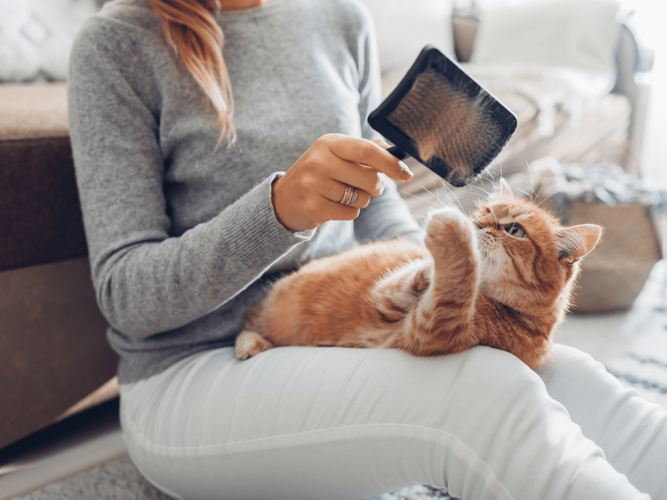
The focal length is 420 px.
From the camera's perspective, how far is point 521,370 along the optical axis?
0.53m

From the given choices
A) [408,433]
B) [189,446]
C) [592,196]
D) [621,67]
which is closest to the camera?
[408,433]

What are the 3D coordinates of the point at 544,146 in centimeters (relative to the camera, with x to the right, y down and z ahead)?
(100, -49, 202)

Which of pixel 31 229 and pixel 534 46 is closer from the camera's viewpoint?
pixel 31 229

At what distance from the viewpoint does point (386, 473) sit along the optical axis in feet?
1.84

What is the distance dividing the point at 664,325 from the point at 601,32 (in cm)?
172

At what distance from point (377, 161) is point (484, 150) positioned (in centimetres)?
14

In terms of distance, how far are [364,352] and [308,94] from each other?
48 cm

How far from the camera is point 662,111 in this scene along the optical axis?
11.3 ft

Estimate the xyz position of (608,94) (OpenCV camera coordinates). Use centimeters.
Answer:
(159, -90, 247)

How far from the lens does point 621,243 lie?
155cm

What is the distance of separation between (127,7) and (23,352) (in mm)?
697

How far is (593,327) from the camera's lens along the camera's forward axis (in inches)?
59.3

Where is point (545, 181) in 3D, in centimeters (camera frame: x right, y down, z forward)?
(80, -26, 160)

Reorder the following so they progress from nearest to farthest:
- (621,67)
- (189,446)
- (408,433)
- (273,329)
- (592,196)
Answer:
(408,433) → (189,446) → (273,329) → (592,196) → (621,67)

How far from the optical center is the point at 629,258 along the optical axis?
1.54 meters

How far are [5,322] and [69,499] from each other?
0.36 metres

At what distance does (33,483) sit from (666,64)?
172 inches

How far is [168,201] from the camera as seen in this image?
0.80 metres

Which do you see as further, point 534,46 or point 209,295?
point 534,46

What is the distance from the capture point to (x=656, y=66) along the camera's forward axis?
3271mm

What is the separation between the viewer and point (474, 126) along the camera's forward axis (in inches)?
20.1
